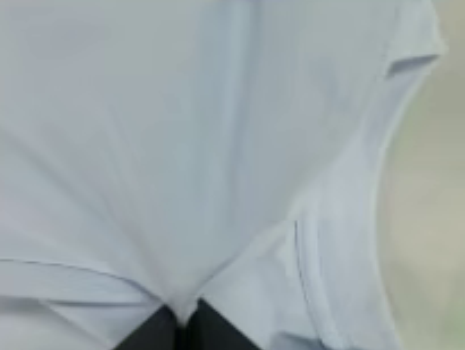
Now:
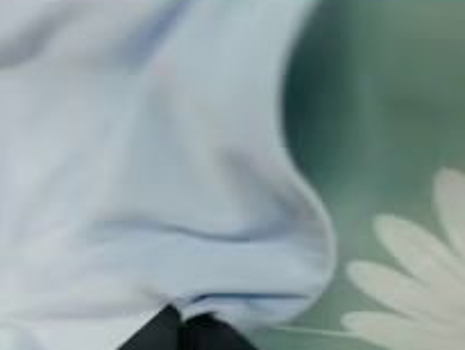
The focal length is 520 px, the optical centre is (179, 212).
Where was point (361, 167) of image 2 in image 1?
out of view
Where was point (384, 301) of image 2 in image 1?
out of view
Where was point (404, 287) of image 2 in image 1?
out of view
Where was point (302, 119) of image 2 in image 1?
out of view
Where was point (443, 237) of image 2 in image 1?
out of view
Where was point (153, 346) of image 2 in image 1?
on the gripper
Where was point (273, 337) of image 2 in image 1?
out of view
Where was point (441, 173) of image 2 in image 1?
out of view
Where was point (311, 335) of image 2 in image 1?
out of view
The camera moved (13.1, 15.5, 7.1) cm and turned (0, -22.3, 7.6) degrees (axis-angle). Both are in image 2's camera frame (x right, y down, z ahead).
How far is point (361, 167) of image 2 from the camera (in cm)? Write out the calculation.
In image 1: out of view, so can't triangulate
Estimated depth: about 15.6 cm
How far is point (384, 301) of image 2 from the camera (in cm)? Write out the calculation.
In image 1: out of view, so can't triangulate
Estimated depth: about 17.2 cm
